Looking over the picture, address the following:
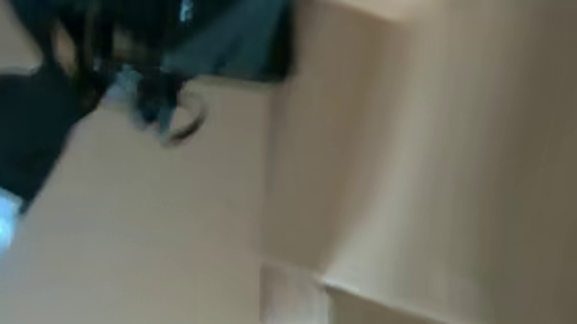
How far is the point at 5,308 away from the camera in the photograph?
80.6cm

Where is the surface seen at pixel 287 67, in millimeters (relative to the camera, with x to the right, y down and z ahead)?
(0, -47, 336)

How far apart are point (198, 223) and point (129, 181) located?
0.315ft

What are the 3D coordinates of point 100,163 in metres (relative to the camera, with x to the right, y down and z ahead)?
(-0.216, 0.001, 0.791)

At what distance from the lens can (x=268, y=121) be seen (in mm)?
825

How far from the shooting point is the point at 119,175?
79.8 cm

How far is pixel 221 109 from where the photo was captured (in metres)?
0.81

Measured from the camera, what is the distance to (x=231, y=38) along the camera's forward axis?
1.005 feet

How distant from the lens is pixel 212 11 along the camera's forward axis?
29.3 centimetres

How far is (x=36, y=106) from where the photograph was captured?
364mm

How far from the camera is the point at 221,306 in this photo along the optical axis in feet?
2.82

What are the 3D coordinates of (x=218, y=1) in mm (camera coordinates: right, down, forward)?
(-29, -69, 290)

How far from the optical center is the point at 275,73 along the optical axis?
0.34 meters
